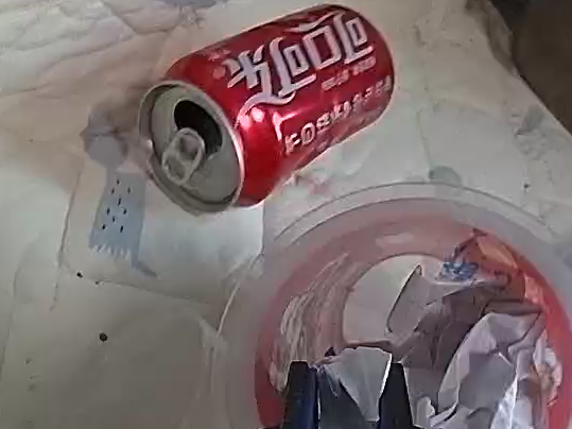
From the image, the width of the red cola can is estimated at 6 centimetres.
